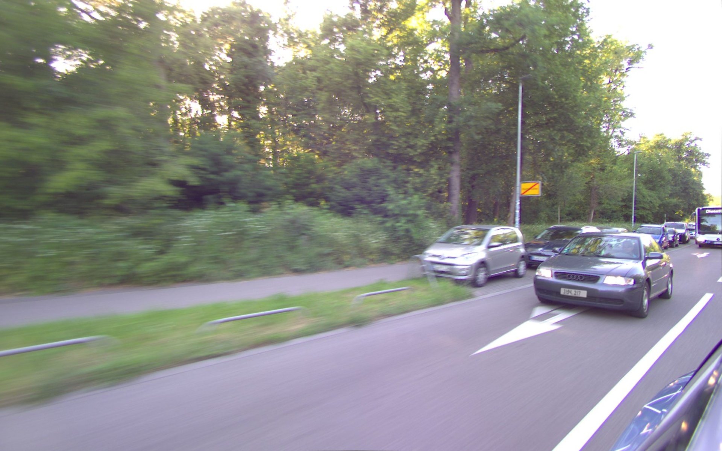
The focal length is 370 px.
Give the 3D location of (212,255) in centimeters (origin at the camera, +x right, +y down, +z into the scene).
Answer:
(-340, 78, 882)

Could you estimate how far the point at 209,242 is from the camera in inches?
349

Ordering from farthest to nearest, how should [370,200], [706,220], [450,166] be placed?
[706,220] > [450,166] > [370,200]

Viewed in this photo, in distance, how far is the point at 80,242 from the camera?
7434 mm

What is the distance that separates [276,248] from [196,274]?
2.39 m

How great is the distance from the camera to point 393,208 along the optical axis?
13.4m

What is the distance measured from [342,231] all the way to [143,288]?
553 cm

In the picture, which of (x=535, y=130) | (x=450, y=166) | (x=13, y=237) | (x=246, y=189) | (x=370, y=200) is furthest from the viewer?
(x=535, y=130)

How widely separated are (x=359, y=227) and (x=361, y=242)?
51cm

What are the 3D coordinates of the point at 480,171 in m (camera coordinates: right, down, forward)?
(7.18, -2.73, 21.55)

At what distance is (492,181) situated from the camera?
71.1 feet

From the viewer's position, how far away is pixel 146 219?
860cm

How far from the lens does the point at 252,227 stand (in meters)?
9.82

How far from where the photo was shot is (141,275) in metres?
7.66

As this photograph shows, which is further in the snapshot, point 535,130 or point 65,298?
point 535,130

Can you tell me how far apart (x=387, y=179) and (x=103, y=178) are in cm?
947

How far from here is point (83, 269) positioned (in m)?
7.20

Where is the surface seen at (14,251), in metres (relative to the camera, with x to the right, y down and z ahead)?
(-6.22, 0.54, 6.80)

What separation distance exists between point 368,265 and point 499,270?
389cm

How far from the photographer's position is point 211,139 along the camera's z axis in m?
12.1

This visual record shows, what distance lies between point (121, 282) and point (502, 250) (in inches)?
349

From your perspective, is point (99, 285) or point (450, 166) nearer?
point (99, 285)

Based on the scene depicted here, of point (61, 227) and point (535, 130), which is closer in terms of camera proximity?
point (61, 227)
